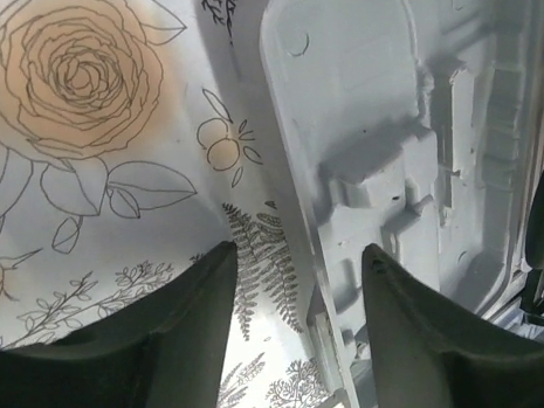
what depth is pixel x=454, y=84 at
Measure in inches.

Maybe 6.1 in.

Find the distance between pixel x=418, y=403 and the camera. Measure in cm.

7.4 cm from the camera.

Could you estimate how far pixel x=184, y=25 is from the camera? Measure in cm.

Depth: 11.3 cm.

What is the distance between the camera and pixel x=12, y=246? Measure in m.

Approximately 0.113 m.

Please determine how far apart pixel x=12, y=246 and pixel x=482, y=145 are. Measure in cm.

That's roughly 19.1 cm.

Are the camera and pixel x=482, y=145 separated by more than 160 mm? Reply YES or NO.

YES

